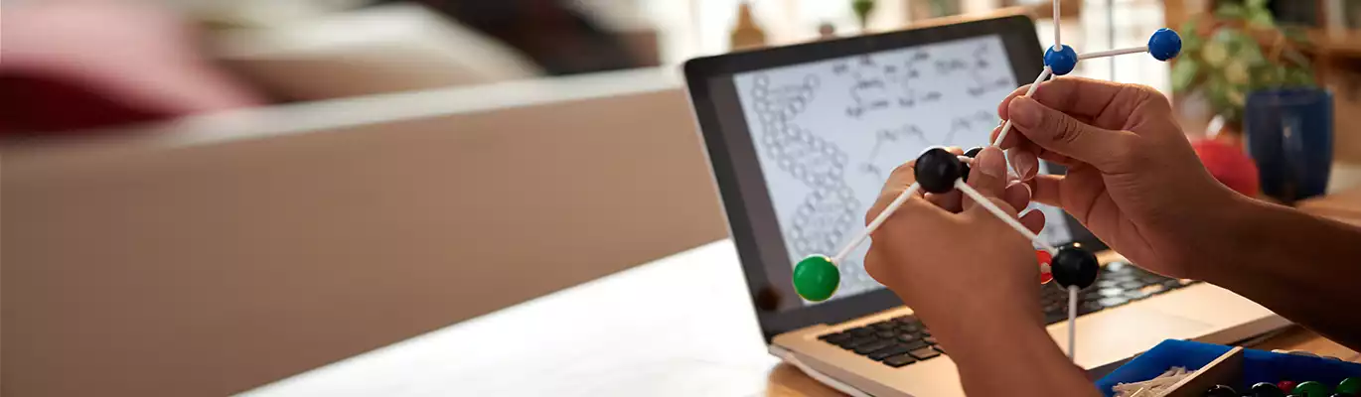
The direct distance between the dark blue mug at column 1290, row 140 and the laptop screen at column 866, row 135 works out to 0.48 m.
Comparing pixel column 369, row 197 and the white plastic bond stick at column 1003, row 215, the more distant object is pixel column 369, row 197.
Relative to the camera, pixel column 82, row 274 sits at a depth of 1.90 m.
The range from the camera to the laptop keyboard at column 1052, row 298 is 1.36 m.
The range from the camera to the dark blue mug at column 1290, row 140 is 1.70 m.
The depth at the laptop screen at column 866, row 135 is 1.45 m.
